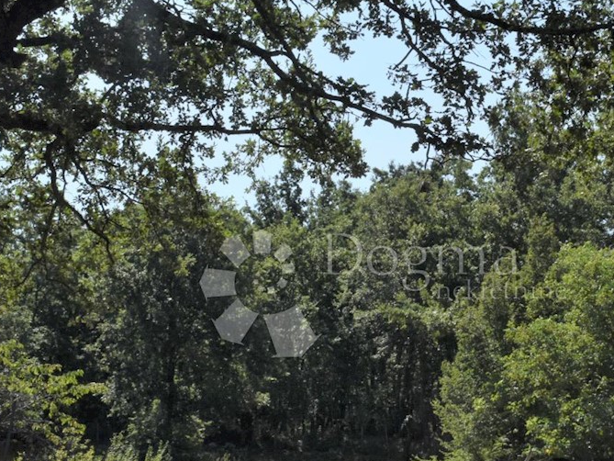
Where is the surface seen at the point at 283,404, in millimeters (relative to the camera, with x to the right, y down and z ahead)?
(-1368, 9968, 60738)

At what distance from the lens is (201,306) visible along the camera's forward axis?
43.5m

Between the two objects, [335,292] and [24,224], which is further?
[335,292]

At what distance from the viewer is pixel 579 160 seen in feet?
44.6

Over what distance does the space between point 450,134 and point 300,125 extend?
3132mm

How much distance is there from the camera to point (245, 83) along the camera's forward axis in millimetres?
14756

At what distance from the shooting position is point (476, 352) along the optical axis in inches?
1603

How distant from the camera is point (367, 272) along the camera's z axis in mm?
60841

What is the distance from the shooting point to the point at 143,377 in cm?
4280

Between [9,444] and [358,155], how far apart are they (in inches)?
226

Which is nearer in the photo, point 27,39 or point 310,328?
point 27,39

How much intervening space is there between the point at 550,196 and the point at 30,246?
4136 cm

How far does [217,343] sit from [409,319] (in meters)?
13.2

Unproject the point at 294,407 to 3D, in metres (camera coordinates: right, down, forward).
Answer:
(-0.75, 10.23, 61.31)

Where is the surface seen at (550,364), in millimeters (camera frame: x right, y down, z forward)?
(7322, 4014, 31470)

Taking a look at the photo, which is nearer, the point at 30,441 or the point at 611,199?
the point at 30,441

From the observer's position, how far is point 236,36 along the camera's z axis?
12445 mm

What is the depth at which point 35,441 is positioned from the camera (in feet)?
31.2

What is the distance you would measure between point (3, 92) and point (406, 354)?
168 ft

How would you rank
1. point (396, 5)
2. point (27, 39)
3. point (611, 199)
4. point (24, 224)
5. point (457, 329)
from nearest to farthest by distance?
point (396, 5) → point (27, 39) → point (24, 224) → point (457, 329) → point (611, 199)

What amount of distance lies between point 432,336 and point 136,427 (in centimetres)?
1719

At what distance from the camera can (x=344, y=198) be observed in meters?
77.4

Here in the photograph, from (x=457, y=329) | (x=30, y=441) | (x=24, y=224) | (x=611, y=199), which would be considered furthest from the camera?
(x=611, y=199)
